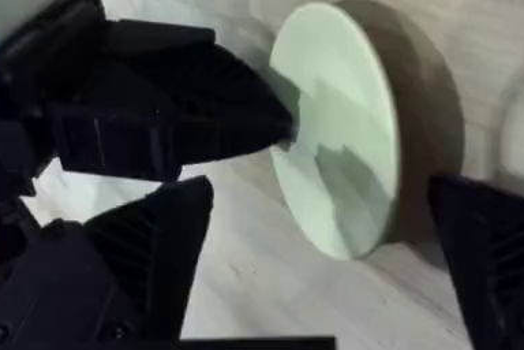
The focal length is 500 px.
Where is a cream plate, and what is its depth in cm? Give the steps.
Position in the image: (337, 164)
Endpoints: (324, 3), (344, 257)
Size in the image = sqrt((344 - 324)**2 + (257 - 3)**2) = 255 px
True size ~ 11.0 cm
Depth = focal length * true size / size in the image = 500 * 11.0 / 255 = 21.6 cm
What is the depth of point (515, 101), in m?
0.176
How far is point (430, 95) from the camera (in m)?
0.201
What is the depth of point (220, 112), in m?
0.227
